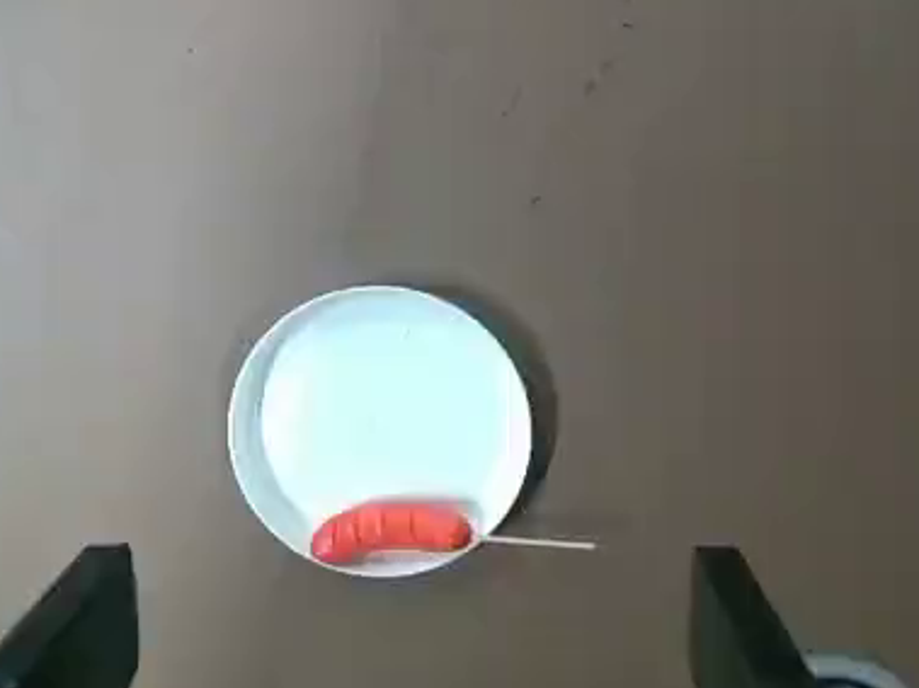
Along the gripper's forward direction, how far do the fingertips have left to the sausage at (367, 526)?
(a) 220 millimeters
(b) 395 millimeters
b
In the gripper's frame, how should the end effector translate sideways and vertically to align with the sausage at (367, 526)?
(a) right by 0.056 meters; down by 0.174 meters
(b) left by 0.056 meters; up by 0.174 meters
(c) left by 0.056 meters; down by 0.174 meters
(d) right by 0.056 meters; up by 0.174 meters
c
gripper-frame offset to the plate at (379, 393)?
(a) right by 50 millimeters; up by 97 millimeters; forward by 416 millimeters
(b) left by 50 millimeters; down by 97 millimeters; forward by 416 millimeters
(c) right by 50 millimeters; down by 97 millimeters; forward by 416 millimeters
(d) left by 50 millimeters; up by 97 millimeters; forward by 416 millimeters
b
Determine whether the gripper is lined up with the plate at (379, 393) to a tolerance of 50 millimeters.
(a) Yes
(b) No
b
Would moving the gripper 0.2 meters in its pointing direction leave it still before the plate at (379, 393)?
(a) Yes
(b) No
a
